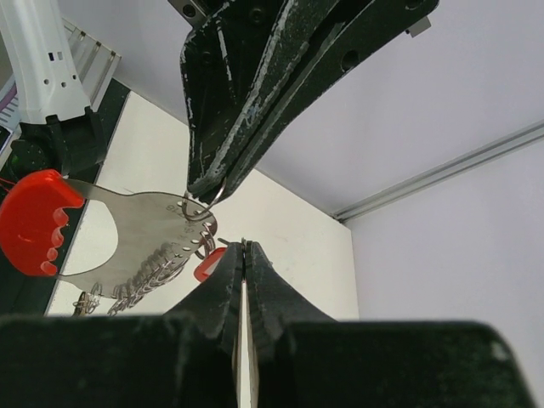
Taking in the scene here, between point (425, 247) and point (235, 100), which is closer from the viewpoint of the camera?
point (235, 100)

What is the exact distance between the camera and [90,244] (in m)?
0.512

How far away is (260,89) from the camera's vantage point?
0.459ft

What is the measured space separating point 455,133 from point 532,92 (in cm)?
14.8

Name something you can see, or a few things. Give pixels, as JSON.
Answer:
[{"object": "thin wire keyring", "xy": [202, 204]}]

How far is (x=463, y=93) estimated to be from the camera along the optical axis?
2.433ft

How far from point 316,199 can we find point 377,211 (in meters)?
0.169

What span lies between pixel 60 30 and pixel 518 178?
86.3cm

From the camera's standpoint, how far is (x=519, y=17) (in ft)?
2.034

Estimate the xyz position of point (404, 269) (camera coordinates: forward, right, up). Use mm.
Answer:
(901, 315, -158)

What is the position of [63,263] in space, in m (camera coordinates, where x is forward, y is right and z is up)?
(0.477, -0.284, -0.081)

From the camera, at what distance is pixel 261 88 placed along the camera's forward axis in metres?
0.140

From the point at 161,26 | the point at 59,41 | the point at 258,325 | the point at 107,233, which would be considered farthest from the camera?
the point at 161,26

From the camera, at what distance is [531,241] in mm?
733

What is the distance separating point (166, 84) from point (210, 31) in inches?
24.55

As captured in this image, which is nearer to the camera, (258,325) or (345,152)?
(258,325)

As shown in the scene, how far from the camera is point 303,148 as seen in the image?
873 mm

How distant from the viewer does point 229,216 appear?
0.741m
